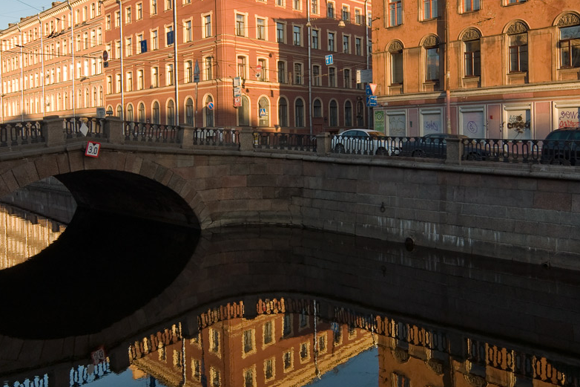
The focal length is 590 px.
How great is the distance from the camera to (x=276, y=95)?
45.2m

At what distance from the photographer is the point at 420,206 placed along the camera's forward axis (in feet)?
64.7

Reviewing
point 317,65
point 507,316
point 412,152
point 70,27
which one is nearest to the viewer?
point 507,316

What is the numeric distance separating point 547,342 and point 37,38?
69580 millimetres

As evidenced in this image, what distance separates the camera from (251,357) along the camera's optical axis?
39.0 ft

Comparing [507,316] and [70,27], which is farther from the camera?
[70,27]

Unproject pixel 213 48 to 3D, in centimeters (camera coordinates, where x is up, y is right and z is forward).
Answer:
(1049, -554, 4255)

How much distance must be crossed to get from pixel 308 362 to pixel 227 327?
2.58m

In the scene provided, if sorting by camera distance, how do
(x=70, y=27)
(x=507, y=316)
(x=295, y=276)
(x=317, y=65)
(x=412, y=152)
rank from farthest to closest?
(x=70, y=27) > (x=317, y=65) > (x=412, y=152) > (x=295, y=276) > (x=507, y=316)

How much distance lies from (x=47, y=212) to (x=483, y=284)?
26.8m

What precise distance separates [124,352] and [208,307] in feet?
10.2

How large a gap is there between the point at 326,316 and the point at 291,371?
2.83 m

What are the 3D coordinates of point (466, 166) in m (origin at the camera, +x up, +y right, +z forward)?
(0.83, 5.50, 18.08)

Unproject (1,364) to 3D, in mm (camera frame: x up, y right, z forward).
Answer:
(-3355, -5666, 11809)

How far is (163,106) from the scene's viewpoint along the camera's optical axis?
4791cm

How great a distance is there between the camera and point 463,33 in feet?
89.5

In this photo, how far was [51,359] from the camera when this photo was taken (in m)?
12.0

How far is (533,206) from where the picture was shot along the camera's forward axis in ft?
54.4

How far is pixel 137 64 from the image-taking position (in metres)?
51.2

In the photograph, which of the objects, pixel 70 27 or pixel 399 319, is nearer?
pixel 399 319

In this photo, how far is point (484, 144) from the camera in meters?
18.7

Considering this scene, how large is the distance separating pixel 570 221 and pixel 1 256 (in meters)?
19.5

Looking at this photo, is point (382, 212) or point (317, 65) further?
point (317, 65)
